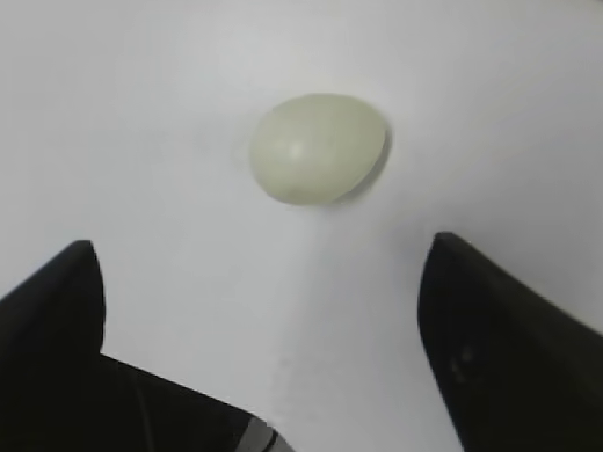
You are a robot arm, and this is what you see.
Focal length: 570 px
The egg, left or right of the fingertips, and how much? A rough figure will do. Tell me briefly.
Around 2cm to the right.
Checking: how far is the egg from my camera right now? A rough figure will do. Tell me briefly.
23cm, roughly.
